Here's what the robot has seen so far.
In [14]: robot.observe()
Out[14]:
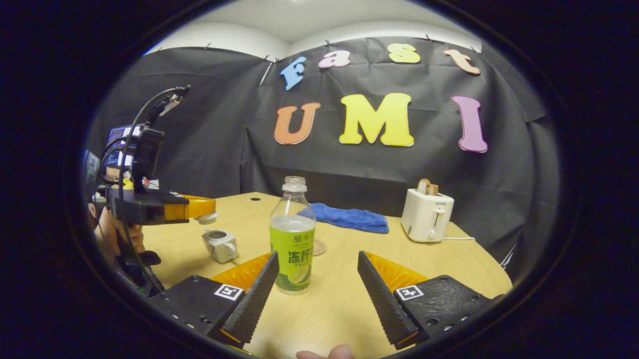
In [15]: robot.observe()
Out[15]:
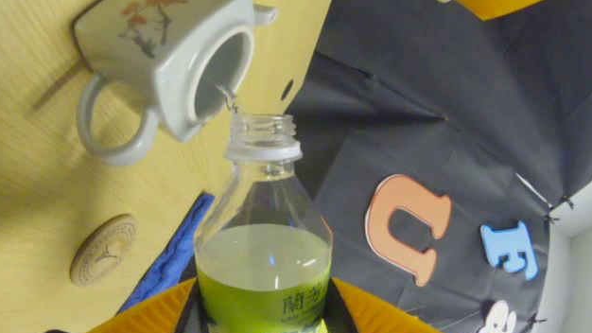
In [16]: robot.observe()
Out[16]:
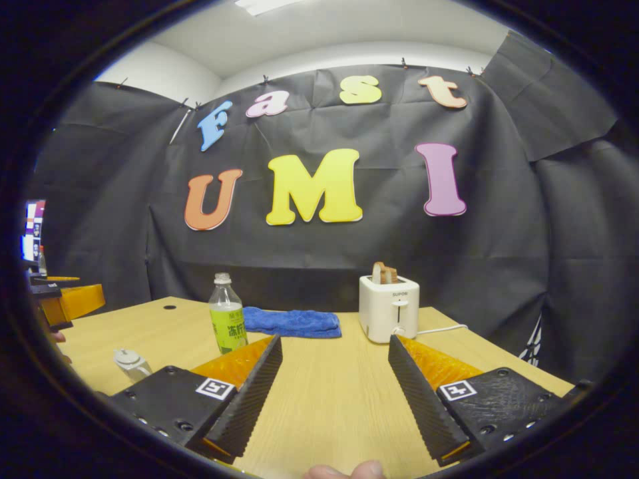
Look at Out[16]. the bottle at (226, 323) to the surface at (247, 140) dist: 93.9cm.
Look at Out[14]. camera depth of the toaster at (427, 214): 37.5cm.
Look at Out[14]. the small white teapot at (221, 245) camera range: 23.2cm.
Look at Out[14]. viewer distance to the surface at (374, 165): 68.0cm.
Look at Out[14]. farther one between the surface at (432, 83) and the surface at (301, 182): The surface at (432, 83).
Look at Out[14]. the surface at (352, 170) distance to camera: 72.8cm.
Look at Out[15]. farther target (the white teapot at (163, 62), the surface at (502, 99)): The surface at (502, 99).
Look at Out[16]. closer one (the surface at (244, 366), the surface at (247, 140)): The surface at (244, 366).
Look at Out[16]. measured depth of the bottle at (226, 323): 30.9cm.
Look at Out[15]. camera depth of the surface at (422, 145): 87.7cm.
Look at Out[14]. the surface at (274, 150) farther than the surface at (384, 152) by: 32.1cm.
